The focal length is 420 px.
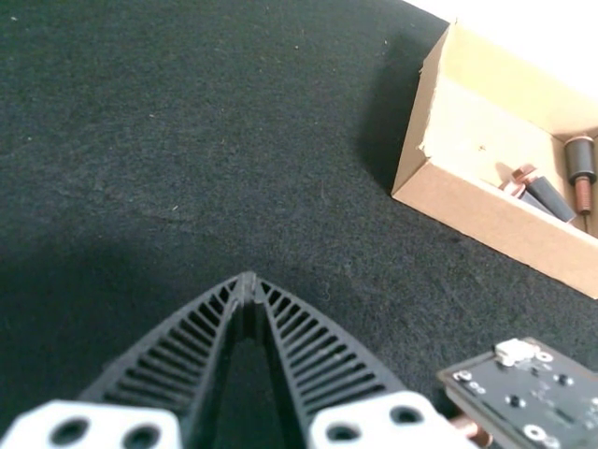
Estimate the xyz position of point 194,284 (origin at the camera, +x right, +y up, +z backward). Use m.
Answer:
(-0.050, -0.028, -0.205)

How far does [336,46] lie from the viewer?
0.337m

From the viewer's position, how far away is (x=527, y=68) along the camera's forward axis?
34.7 cm

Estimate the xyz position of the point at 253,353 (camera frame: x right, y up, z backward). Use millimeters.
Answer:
(-20, -59, -197)

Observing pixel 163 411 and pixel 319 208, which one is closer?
pixel 163 411

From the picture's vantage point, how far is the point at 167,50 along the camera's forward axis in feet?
0.935

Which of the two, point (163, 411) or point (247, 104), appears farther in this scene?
point (247, 104)

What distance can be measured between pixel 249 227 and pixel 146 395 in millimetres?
150

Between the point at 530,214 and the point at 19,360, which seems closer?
the point at 19,360

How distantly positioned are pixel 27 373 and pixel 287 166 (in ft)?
0.545

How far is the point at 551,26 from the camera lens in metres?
0.428

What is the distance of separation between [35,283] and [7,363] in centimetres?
3.5

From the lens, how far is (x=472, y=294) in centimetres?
24.7

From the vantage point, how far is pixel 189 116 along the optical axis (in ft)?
0.854

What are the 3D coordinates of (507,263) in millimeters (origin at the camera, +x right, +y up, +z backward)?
(133, -23, -267)

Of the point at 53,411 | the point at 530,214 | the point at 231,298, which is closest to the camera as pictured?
the point at 53,411

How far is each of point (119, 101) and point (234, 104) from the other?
69mm

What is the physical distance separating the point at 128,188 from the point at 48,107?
70mm

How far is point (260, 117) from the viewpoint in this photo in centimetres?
27.5

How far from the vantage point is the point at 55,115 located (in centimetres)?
23.5

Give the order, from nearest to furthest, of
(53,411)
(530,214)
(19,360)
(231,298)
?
(53,411) → (231,298) → (19,360) → (530,214)

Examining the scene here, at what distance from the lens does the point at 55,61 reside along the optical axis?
0.837 ft

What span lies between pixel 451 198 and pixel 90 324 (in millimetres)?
207
